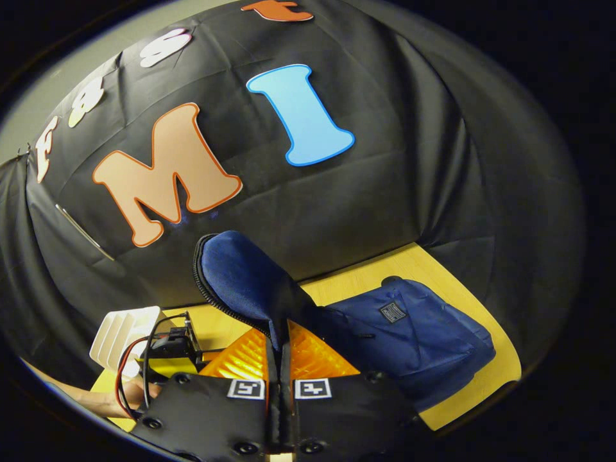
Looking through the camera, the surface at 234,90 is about 0.333 metres away.
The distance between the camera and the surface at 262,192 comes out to 0.443 metres.
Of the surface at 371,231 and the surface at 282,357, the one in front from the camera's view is the surface at 282,357.
